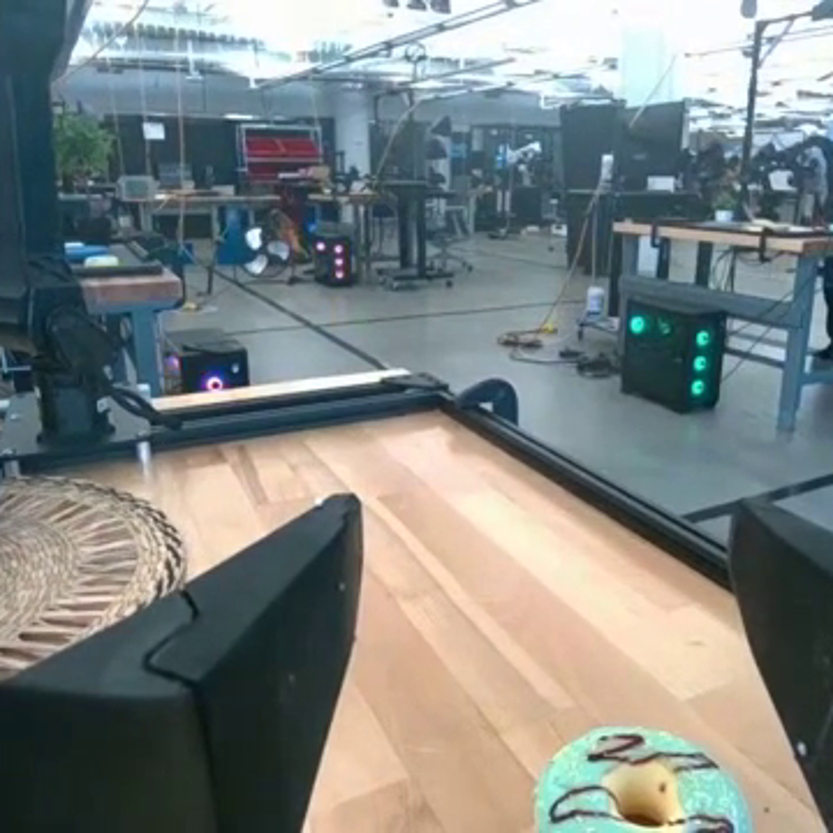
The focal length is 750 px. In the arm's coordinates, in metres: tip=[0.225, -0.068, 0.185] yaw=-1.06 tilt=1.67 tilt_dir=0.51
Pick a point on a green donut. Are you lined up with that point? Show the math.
Green donut: at (630, 778)
Going straight down, the gripper lands: below the picture
Error right in the picture ≈ 0.049 m
Error up in the picture ≈ 0.147 m
Picture right, in the arm's axes = (cos(yaw), sin(yaw)) = (cos(-1.06), sin(-1.06)) = (0.489, -0.872)
Picture up, in the arm's axes = (-sin(yaw), cos(yaw)) = (0.872, 0.489)
Move = error right · picture right + error up · picture up = 0.049 · (0.489, -0.872) + 0.147 · (0.872, 0.489) = (0.152, 0.029) m
Target = tip + move = (0.225, -0.068) + (0.152, 0.029) = (0.377, -0.039) m
Length of the move = √(0.152² + 0.029²) = 0.155 m
Lined up (within 0.02 m)? 0.155 ≥ 0.02, so no
